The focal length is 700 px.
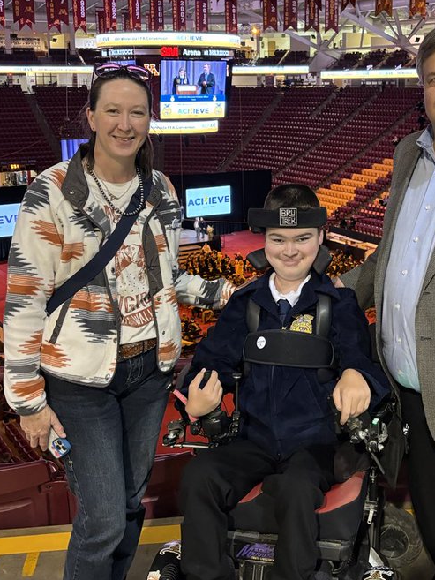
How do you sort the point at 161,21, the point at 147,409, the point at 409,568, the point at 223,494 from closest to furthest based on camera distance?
the point at 223,494 < the point at 147,409 < the point at 409,568 < the point at 161,21

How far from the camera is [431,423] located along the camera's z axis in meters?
1.95

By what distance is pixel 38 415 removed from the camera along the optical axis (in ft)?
7.25

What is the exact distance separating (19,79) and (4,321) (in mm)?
46952

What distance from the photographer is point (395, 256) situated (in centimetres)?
206

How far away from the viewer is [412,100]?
27.8 m

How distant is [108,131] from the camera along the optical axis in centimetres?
215

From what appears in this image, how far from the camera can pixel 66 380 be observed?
2231 mm

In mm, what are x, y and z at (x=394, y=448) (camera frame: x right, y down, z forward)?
(567, 505, 2238)

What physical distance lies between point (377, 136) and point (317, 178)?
3079mm

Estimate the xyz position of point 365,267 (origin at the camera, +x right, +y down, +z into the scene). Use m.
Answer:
(0.53, -0.08, 2.47)

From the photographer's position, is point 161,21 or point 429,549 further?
point 161,21

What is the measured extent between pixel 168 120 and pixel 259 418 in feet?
59.0

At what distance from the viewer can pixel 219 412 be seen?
219cm

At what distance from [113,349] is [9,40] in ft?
136

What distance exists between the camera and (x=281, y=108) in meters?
33.0

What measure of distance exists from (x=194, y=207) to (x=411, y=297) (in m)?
19.2

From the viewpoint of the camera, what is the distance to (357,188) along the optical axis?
936 inches

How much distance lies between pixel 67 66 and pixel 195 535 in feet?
113

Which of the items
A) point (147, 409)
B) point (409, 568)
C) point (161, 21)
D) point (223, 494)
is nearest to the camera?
point (223, 494)

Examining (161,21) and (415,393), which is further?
(161,21)

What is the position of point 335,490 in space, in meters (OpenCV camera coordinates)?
(0.35, 0.58, 2.06)
